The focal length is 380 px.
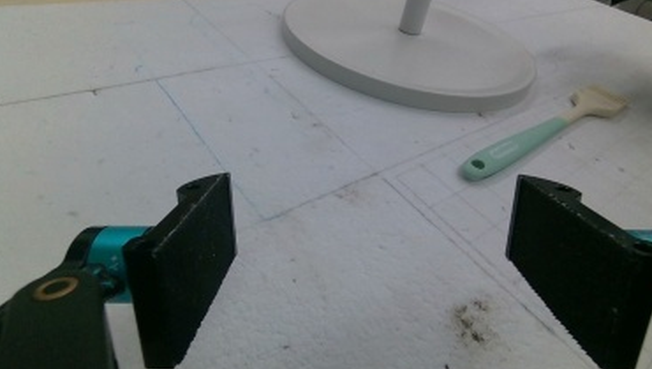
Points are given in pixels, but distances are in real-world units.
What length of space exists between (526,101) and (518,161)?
0.274 ft

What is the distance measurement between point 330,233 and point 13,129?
0.15m

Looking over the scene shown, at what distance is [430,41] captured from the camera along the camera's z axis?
0.31m

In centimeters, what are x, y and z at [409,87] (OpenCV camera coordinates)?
(5.3, -6.2, 24.1)

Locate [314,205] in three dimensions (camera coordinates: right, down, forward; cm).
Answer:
(-0.5, 0.9, 17.1)

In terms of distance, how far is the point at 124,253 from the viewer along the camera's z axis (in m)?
0.07

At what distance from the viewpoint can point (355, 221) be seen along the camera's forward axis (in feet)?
0.55

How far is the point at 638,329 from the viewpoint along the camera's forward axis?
6.5 centimetres

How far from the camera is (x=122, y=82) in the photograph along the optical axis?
22.2 centimetres

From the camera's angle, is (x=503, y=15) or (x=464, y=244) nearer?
(x=464, y=244)

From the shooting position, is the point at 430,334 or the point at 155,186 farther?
the point at 155,186

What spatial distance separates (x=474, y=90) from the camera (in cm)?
25.3

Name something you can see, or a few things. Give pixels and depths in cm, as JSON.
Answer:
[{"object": "brush", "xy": [540, 133], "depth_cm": 23.6}]

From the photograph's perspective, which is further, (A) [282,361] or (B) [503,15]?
(B) [503,15]

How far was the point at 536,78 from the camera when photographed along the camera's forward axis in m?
0.31

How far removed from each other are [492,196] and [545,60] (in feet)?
0.76

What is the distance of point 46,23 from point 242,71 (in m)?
0.14

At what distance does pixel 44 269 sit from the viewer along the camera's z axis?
131 millimetres
